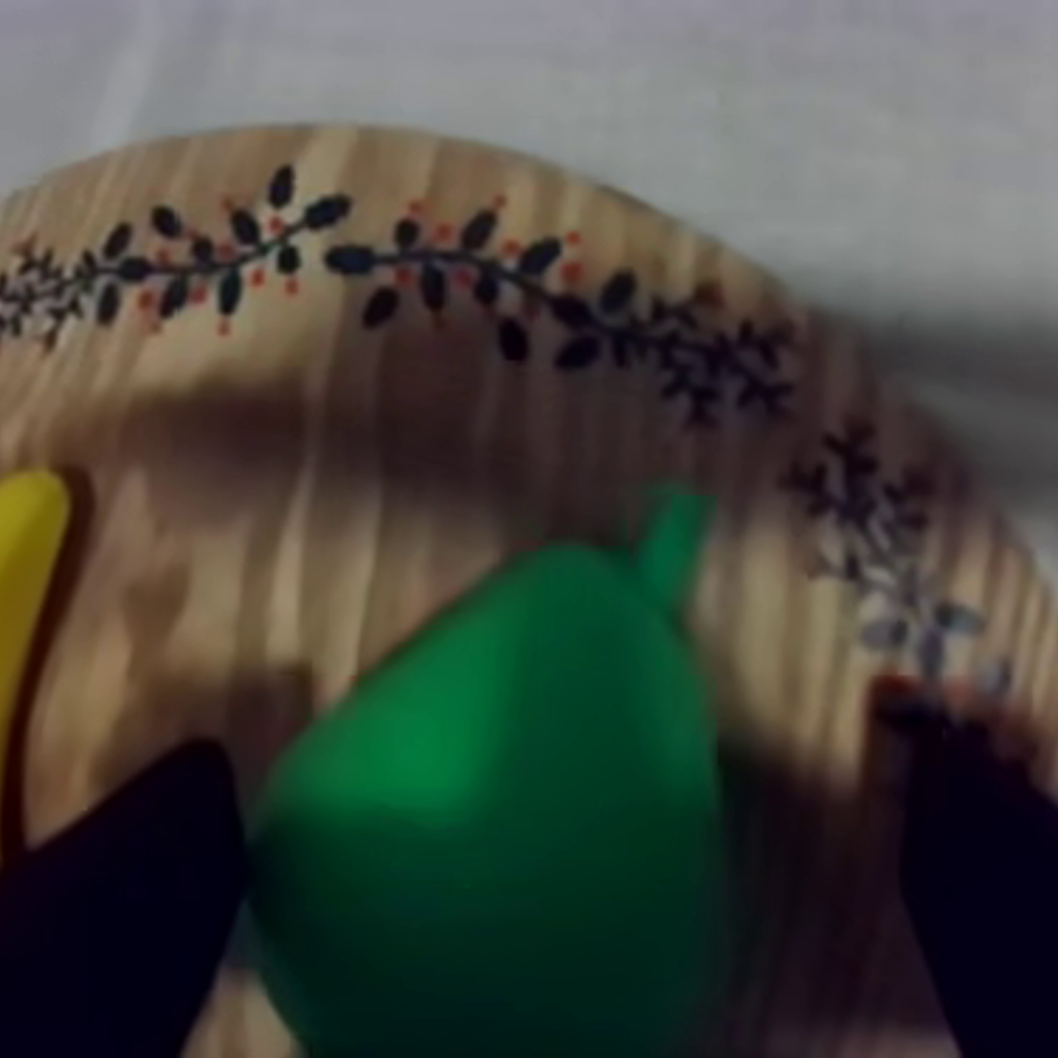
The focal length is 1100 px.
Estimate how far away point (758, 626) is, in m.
0.163
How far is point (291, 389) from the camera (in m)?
0.174
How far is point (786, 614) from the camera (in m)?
0.162
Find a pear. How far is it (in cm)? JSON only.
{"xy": [488, 904], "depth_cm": 12.2}
